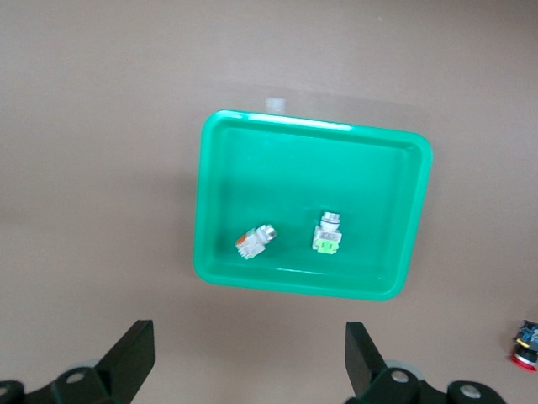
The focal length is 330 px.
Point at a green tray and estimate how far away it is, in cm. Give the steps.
Position in the image: (277, 170)
Edges: (198, 194), (418, 220)
Size in the image = √((418 - 198)² + (220 - 194)²) = 222 px
Actual size ≈ 32.8 cm
Distance from the camera = focal length × actual size / size in the image = 330 × 32.8 / 222 = 48.8 cm
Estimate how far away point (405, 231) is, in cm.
49.1
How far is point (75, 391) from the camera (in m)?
0.10
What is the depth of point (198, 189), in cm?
47.0
